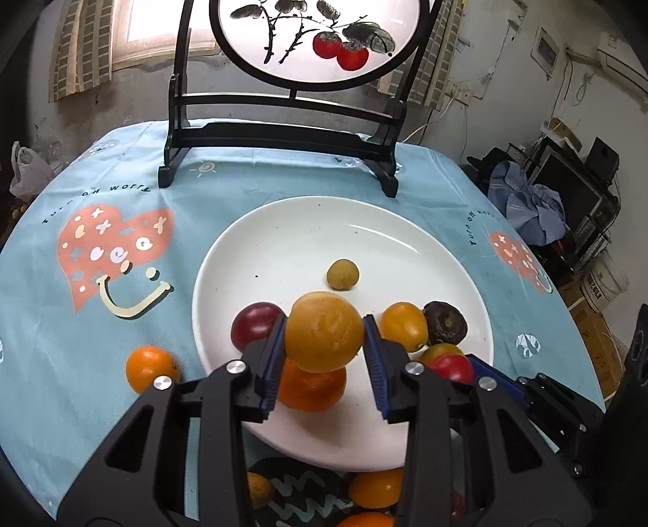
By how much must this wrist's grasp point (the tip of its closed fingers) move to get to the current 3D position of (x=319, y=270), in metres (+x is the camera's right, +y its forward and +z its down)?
(-0.004, 0.100, -0.022)

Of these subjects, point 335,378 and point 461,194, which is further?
point 461,194

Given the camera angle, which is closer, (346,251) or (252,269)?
(252,269)

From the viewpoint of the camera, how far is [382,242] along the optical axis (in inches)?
10.78

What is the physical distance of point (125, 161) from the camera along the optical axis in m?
0.291

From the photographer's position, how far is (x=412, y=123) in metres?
0.933

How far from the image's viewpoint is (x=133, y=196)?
0.238m

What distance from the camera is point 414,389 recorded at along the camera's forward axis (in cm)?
6.8

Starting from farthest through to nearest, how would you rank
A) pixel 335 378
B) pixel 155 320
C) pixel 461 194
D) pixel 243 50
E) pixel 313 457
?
pixel 461 194 > pixel 243 50 > pixel 155 320 > pixel 335 378 > pixel 313 457

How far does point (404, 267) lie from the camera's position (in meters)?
0.259

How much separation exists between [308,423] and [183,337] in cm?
11.0

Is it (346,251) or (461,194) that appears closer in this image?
(346,251)

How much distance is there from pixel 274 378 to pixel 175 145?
347 millimetres

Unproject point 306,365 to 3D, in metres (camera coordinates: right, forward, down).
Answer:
(-0.008, 0.100, 0.046)

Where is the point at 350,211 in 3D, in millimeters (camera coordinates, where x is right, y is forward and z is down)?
(29, 276, -51)

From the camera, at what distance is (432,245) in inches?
10.27

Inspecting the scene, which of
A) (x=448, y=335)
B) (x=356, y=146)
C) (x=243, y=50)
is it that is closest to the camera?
(x=448, y=335)

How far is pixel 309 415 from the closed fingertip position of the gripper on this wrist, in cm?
6.9

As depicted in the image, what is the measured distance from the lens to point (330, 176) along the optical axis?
1.215 ft

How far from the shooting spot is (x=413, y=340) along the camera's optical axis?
0.167m

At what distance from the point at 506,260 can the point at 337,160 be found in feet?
1.117

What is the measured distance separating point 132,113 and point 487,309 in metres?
1.228

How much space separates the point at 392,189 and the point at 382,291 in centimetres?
21.0

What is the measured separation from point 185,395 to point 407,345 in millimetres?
150

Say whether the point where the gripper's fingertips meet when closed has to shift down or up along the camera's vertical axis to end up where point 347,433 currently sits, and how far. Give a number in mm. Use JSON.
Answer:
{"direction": "down", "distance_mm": 81}

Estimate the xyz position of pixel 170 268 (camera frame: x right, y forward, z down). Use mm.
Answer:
(-140, 196, 11)

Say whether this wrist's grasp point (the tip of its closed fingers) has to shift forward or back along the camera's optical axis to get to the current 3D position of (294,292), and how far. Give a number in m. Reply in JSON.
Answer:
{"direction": "forward", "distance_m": 0.078}
